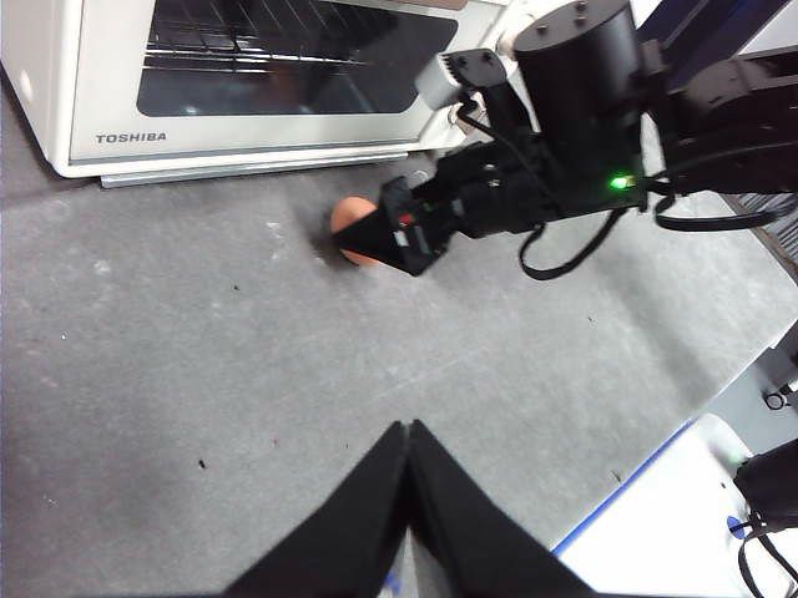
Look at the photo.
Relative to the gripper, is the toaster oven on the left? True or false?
true

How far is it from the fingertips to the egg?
336 mm

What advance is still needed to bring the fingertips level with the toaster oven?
239 mm

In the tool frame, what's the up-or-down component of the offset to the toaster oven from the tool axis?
up 69 mm

